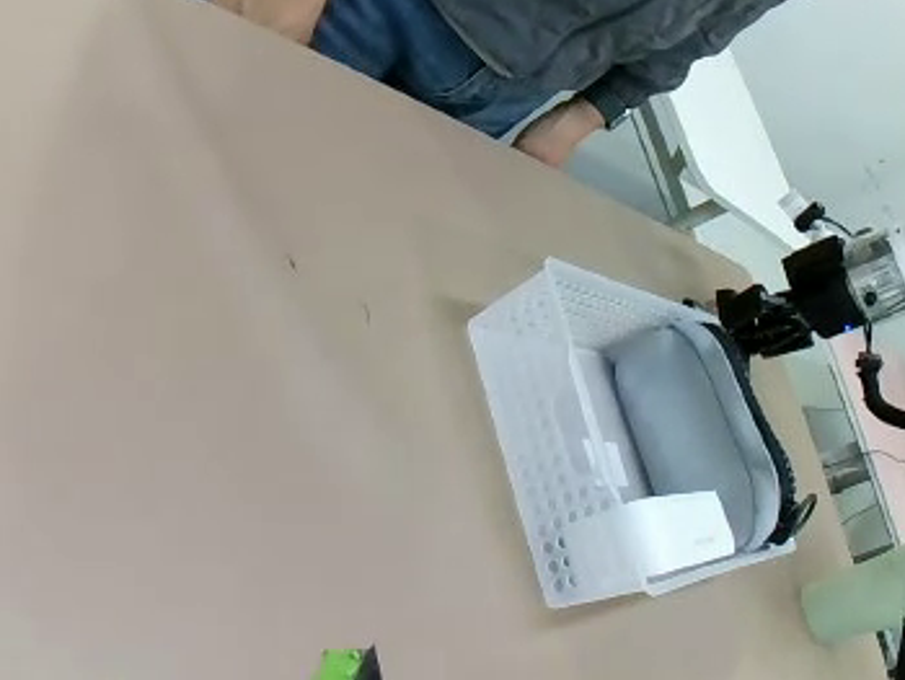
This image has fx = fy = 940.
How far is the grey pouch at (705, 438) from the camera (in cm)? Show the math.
True span ~ 18.5 cm
Edge pixels: (652, 332), (760, 548)
Span in pixels = sqrt((760 - 652)**2 + (548 - 332)**2) = 241 px
Distance from the camera = focal length * true span / span in pixels = 940 * 18.5 / 241 = 72.2 cm
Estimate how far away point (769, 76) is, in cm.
282.4
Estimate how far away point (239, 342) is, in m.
0.432
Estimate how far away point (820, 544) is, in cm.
106.4
